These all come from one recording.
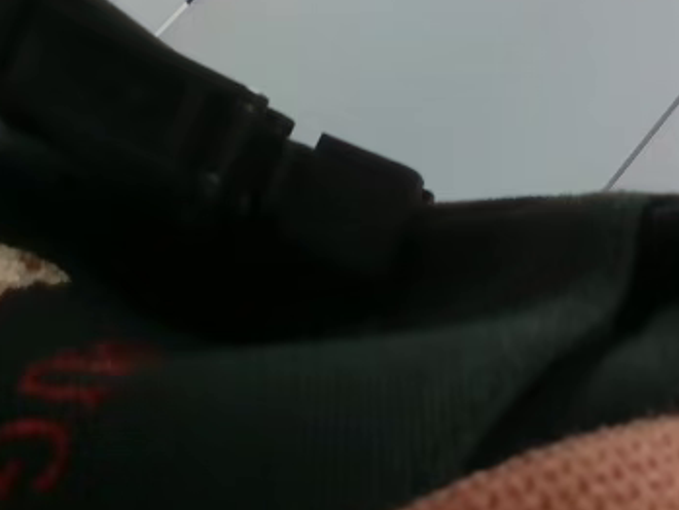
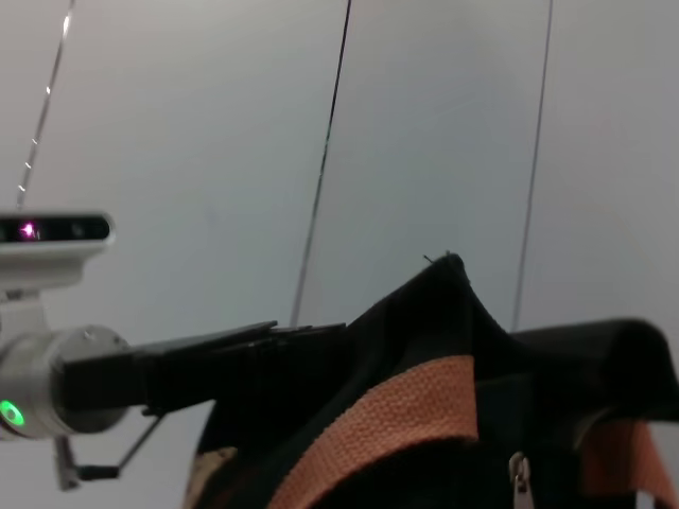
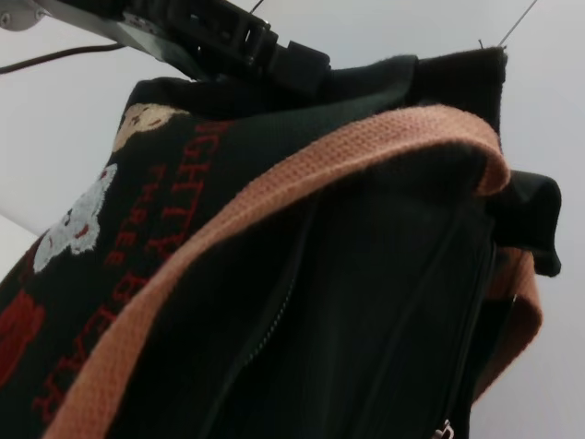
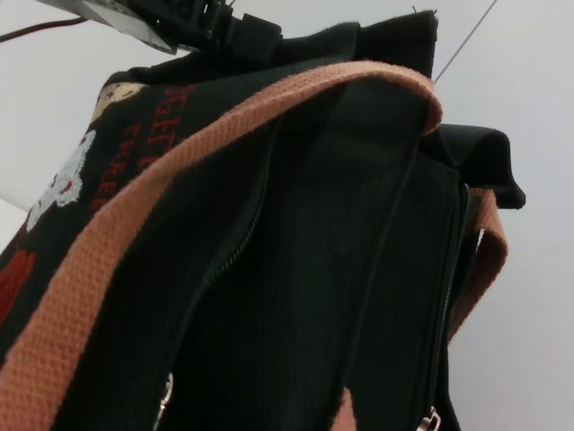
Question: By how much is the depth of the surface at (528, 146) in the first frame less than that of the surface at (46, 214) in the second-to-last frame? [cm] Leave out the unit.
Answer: 14.5

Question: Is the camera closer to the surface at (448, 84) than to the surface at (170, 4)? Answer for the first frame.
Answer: yes

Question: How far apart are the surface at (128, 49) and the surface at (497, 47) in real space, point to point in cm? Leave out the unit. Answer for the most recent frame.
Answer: 50.1

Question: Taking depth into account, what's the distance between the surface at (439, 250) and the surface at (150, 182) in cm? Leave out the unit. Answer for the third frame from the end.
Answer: 38.6

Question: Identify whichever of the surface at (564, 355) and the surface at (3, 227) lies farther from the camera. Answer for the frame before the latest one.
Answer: surface at (3, 227)

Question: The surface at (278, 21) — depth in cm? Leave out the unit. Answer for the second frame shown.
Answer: 95.0

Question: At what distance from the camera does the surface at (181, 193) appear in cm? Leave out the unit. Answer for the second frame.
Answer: 86.1

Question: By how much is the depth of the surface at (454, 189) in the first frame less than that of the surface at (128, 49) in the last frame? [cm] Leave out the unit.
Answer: 10.8

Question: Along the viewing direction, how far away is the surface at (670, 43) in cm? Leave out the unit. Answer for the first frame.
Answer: 69.5

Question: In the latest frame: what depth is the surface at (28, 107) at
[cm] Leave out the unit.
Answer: 75.0

